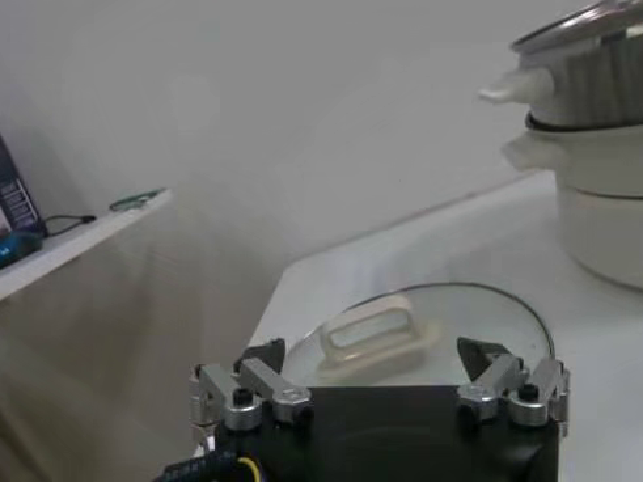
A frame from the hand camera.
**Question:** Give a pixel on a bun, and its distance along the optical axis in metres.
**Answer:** no bun visible

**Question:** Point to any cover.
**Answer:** (372, 338)

